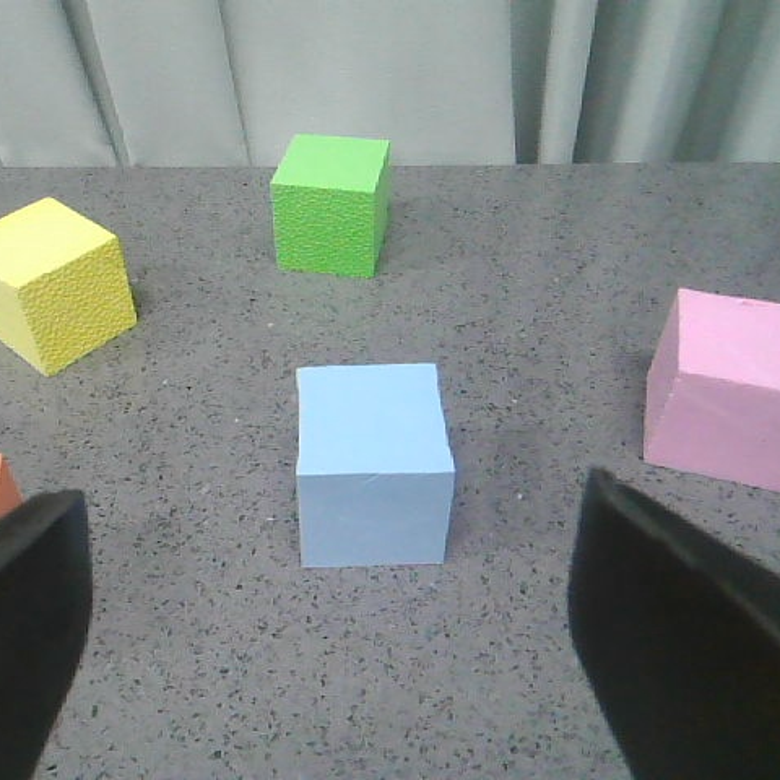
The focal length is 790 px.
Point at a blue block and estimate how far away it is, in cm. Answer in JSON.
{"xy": [374, 463], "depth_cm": 29.8}
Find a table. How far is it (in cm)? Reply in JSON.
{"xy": [538, 293], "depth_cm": 46.8}
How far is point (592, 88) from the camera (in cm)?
58.2
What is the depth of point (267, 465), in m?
0.377
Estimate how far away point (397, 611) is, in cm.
31.9
